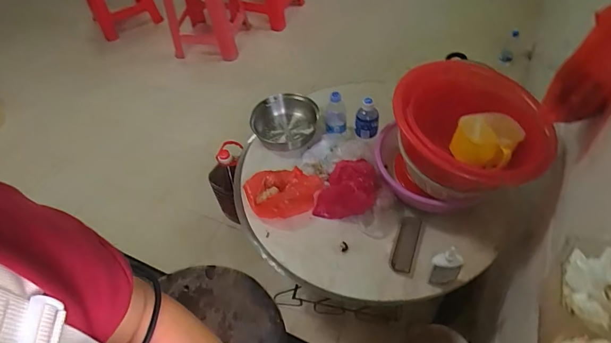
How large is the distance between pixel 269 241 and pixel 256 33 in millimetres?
1698

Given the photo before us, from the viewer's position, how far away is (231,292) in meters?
0.90

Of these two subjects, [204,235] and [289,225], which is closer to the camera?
[289,225]

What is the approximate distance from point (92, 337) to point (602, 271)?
0.48 metres

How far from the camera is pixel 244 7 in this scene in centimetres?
227.3

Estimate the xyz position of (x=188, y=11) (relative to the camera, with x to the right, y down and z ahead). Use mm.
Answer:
(-674, -923, 2284)

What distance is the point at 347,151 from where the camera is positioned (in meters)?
1.13

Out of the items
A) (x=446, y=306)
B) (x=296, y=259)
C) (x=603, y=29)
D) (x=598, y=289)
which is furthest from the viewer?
(x=446, y=306)

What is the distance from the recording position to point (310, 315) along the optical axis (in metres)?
1.38

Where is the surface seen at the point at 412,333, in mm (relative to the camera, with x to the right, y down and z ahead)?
(304, 461, 1123)

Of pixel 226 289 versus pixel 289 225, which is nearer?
pixel 226 289

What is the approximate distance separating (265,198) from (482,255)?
57.5 cm

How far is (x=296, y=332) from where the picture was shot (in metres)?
1.38

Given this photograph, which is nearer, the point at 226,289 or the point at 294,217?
the point at 226,289

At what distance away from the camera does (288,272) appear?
98.1 cm

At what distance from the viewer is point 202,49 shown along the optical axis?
2.25m

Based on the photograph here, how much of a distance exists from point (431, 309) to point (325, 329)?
37.6 centimetres

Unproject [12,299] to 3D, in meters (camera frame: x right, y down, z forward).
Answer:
(-0.138, 0.060, 0.186)

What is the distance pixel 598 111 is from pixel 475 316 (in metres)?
0.79

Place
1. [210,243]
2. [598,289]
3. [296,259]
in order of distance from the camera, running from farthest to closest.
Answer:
[210,243], [296,259], [598,289]

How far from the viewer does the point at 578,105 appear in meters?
0.73

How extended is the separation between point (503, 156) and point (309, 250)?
1.673ft

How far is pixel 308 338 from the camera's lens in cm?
135.4
